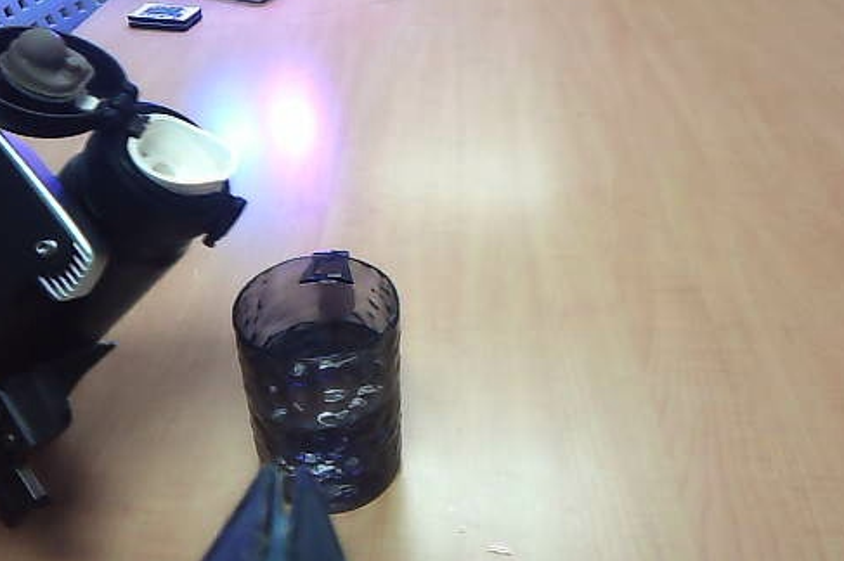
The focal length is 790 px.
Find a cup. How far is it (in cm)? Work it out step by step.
Location: (316, 317)
Opposite edges: (306, 256), (348, 508)
Size in pixels = sqrt((348 - 306)^2 + (508 - 256)^2) = 255 px
Actual size: about 12.0 cm
Depth = focal length * actual size / size in pixels = 790 * 12.0 / 255 = 37.2 cm
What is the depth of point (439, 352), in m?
0.469
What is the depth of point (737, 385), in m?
0.433
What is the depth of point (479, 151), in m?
0.687
